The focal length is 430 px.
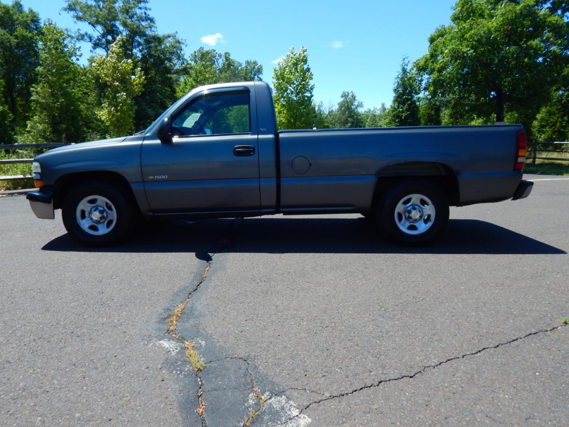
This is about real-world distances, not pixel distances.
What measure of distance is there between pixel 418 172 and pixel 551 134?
34.0 metres

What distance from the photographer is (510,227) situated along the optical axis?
6.54 meters

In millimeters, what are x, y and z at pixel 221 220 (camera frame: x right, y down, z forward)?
(-1073, 124, 7250)

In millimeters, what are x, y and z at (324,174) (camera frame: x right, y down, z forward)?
(498, -483, 5289)

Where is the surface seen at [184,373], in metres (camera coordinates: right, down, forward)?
(-0.62, 0.99, 2.63)

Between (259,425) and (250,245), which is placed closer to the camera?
(259,425)

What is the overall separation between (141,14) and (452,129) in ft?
143

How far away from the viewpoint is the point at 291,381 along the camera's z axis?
255 cm

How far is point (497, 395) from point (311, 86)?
2900 centimetres

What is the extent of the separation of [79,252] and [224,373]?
3.56m

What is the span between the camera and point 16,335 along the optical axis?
3154 millimetres

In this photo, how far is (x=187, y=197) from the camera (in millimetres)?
5359

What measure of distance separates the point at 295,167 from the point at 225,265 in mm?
1486

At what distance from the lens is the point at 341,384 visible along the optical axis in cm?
251

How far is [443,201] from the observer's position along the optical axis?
5348 millimetres

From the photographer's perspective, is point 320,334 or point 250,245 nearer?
point 320,334

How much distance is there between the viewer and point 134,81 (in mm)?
22500

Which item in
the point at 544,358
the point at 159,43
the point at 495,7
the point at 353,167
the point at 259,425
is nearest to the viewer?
the point at 259,425

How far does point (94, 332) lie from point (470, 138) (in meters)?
4.61

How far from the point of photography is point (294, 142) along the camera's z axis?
17.2 feet

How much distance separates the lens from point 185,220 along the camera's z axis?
7.43 metres

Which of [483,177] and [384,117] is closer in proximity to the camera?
[483,177]

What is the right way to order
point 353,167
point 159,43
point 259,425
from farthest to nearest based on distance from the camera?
point 159,43 → point 353,167 → point 259,425
